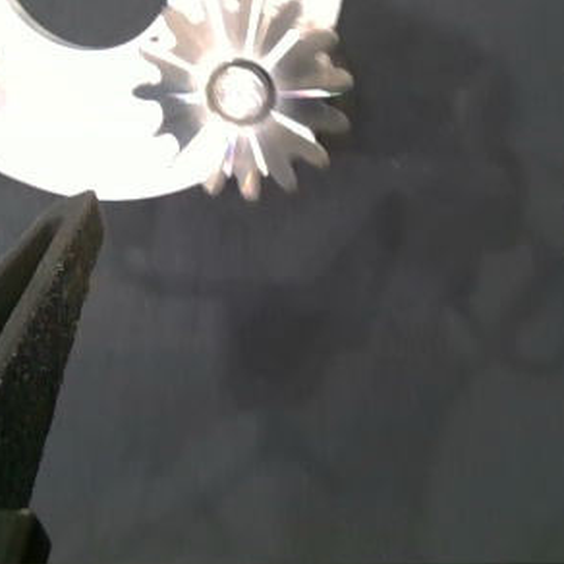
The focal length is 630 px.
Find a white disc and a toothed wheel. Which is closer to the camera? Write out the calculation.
White disc: pixel (60, 128), depth ≈ 18.1 cm
Toothed wheel: pixel (253, 76), depth ≈ 13.8 cm
Compare the depths: 13.8 < 18.1
Answer: toothed wheel
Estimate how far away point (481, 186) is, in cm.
19.0
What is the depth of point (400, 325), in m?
0.211
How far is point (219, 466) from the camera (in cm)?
24.2
